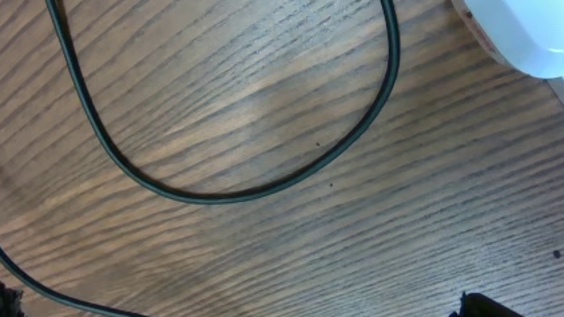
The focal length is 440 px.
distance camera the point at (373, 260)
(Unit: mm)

219 millimetres

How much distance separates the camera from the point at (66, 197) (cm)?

24.6 centimetres

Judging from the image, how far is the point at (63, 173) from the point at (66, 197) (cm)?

1.5 centimetres

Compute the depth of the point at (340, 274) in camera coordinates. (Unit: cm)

22.5 centimetres

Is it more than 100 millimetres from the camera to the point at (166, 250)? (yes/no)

Yes

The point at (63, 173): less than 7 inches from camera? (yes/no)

No

